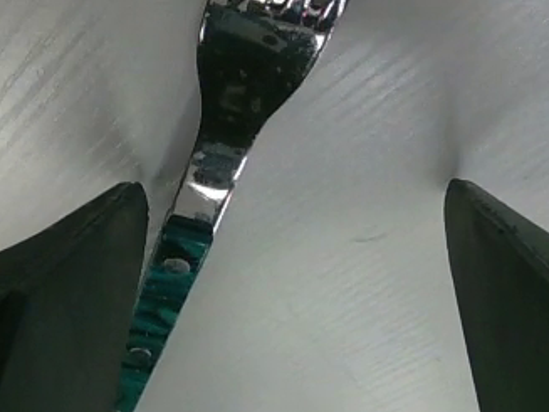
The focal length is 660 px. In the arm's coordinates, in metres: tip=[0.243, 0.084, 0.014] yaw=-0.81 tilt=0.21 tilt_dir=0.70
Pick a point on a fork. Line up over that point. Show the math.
Fork: pixel (266, 31)
Spot straight below the gripper: (293, 189)
Offset right in the image ~ -0.003 m
Offset up in the image ~ 0.044 m
Image right, in the arm's axes = (cos(yaw), sin(yaw)) = (cos(-0.81), sin(-0.81)) = (0.689, -0.724)
Image up, in the arm's axes = (-sin(yaw), cos(yaw)) = (0.724, 0.689)
Move = offset right * image right + offset up * image up = -0.003 * (0.689, -0.724) + 0.044 * (0.724, 0.689) = (0.030, 0.032) m
New position = tip + move = (0.243, 0.084) + (0.030, 0.032) = (0.273, 0.116) m
Distance to move = sqrt(0.030**2 + 0.032**2) = 0.044 m
Lined up before the move (within 0.02 m)? 0.044 >= 0.02, so no
